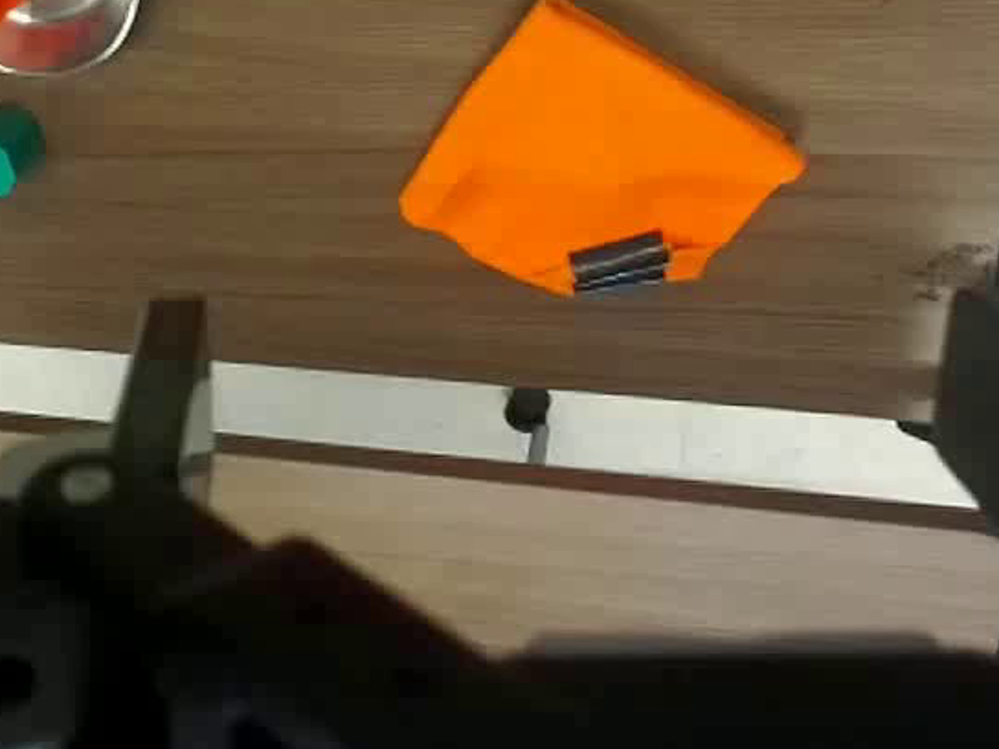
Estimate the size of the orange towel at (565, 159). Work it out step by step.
Physical size: about 14.8 cm
Opposite edges: (462, 96), (715, 250)
Size in pixels = sqrt((715 - 462)^2 + (250 - 96)^2) = 296 px
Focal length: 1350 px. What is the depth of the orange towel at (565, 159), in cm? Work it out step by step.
Depth = focal length * physical size / size in pixels = 1350 * 14.8 / 296 = 67.5 cm
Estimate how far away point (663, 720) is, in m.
0.09
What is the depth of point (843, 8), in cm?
62.7
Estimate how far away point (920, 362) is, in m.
0.72
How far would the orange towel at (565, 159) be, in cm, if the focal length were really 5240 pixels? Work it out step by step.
Depth = focal length * physical size / size in pixels = 5240 * 14.8 / 296 = 262.0 cm
